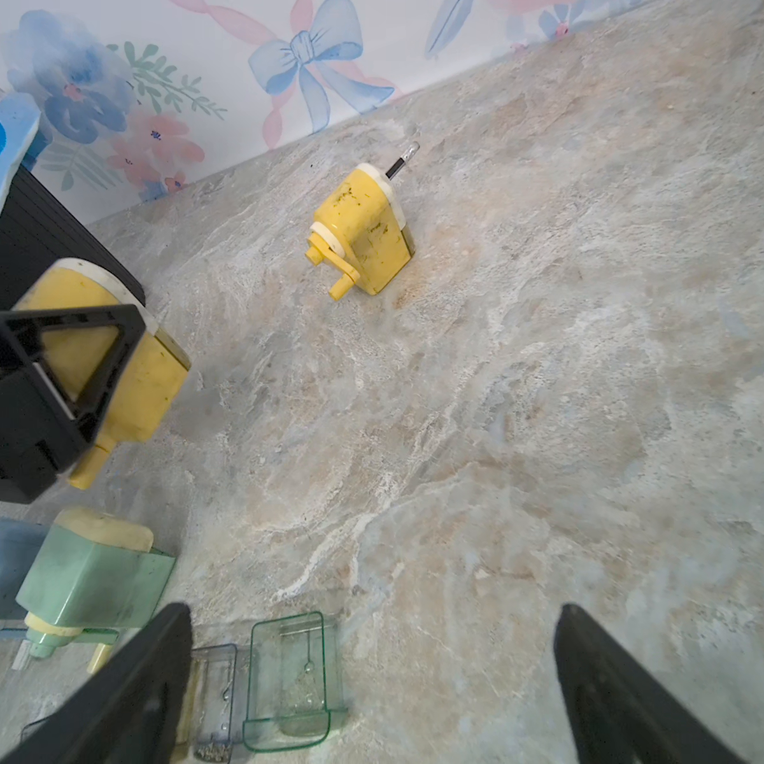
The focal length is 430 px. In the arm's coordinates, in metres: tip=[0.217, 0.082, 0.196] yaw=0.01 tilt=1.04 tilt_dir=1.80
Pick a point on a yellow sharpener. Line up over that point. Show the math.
Yellow sharpener: at (77, 284)
Where the gripper would land: (493, 647)
Gap right in the picture ≈ -0.170 m
Gap up in the picture ≈ 0.149 m
Picture right, in the arm's axes = (cos(yaw), sin(yaw)) = (cos(0.01), sin(0.01)) = (1.000, 0.010)
Picture up, in the arm's axes = (-sin(yaw), cos(yaw)) = (-0.010, 1.000)
Move = gap right × picture right + gap up × picture up = -0.170 × (1.000, 0.010) + 0.149 × (-0.010, 1.000) = (-0.171, 0.147) m
Goal = tip + move = (0.217, 0.082) + (-0.171, 0.147) = (0.046, 0.229) m
Length of the move = √((-0.171)² + 0.147²) = 0.225 m
Lined up before the move (within 0.02 m)? 0.225 ≥ 0.02, so no
